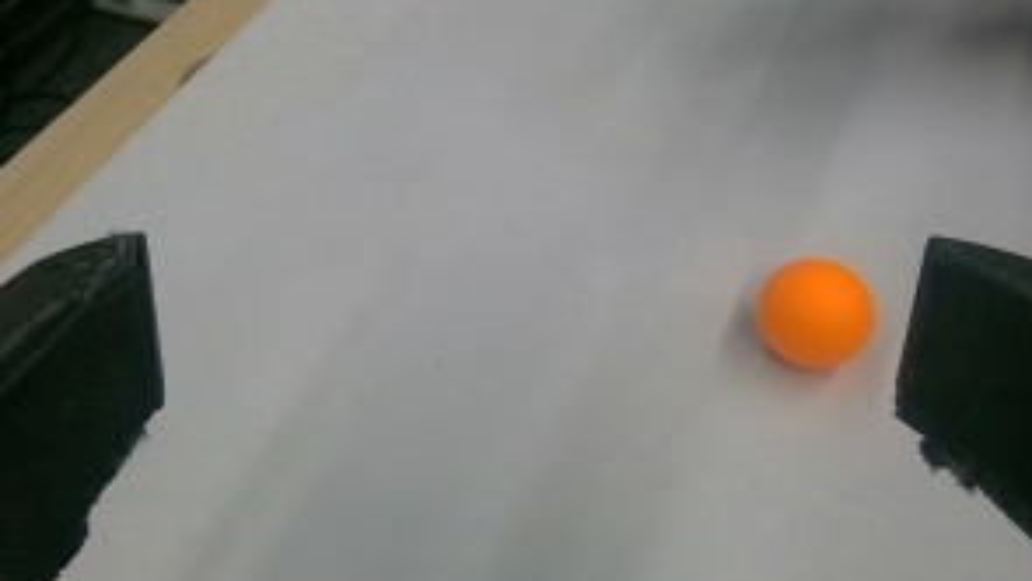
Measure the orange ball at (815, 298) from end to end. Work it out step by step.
Physical size ≈ 3.8 cm
Endpoints: (815, 260), (815, 365)
Size in pixels = 365 − 260 = 105 px
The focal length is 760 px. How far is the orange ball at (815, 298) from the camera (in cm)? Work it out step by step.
Depth = focal length × physical size ÷ size in pixels = 760 × 3.8 ÷ 105 = 27.5 cm
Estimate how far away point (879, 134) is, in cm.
36.0
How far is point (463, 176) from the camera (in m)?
0.387
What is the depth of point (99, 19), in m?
1.948
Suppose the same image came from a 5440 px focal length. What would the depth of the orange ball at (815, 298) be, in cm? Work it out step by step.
Depth = focal length × physical size ÷ size in pixels = 5440 × 3.8 ÷ 105 = 196.9 cm
